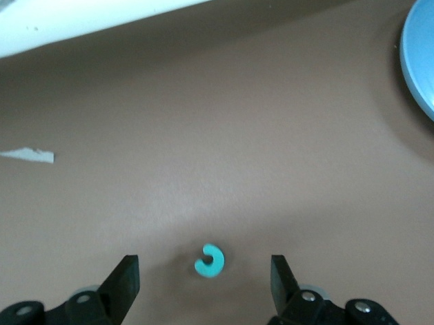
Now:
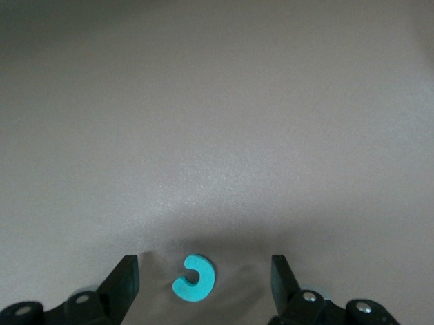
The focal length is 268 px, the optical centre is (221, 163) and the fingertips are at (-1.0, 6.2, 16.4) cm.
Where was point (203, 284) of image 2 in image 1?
[216, 265]
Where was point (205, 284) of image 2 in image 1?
[217, 264]
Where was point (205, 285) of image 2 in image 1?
[218, 265]
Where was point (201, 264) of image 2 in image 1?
[214, 250]
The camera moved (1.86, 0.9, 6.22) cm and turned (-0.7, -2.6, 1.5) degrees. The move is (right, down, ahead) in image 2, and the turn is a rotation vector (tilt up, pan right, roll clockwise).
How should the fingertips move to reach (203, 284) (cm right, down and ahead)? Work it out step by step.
In image 1: (216, 265)
Lens distortion: small
Corrected for the turn = (216, 265) rotated by (0.7, 2.6, -1.5) degrees = (231, 261)
Disparity in x = 231 - 203 = 28 px
Pixels from centre = 231 - 221 = 10 px
Depth = (focal length * move right - pixels from centre * move ahead) / disparity = (268 * 1.86 - 10 * 6.22) / 28 = (498.48 - 62.2) / 28 = 436.28 / 28 = 15.6 cm
Right of the camera = (x - centre x) * depth / focal length = (203 - 221) * 15.6 / 268 = -1.0 cm
Down from the camera = (y - centre y) * depth / focal length = (284 - 163) * 15.6 / 268 = 7.0 cm
Offset = (right, down, depth) - fingertips = (-1.0, 7.0, 15.6) - (-1.0, 6.2, 16.4) = (0.0, 0.8, -0.8) cm
If I closed now, would that point be between the fingertips? yes
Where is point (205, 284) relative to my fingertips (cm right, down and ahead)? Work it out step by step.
In image 1: (217, 264)
Lens distortion: small
Corrected for the turn = (217, 264) rotated by (0.7, 2.6, -1.5) degrees = (232, 260)
Disparity in x = 232 - 205 = 27 px
Pixels from centre = 232 - 221 = 11 px
Depth = (focal length * move right - pixels from centre * move ahead) / disparity = (268 * 1.86 - 11 * 6.22) / 27 = (498.48 - 68.42) / 27 = 430.06 / 27 = 15.9 cm
Right of the camera = (x - centre x) * depth / focal length = (205 - 221) * 15.9 / 268 = -0.9 cm
Down from the camera = (y - centre y) * depth / focal length = (284 - 163) * 15.9 / 268 = 7.2 cm
Offset = (right, down, depth) - fingertips = (-0.9, 7.2, 15.9) - (-1.0, 6.2, 16.4) = (0.1, 1.0, -0.5) cm
If I closed now, would that point be between the fingertips? yes
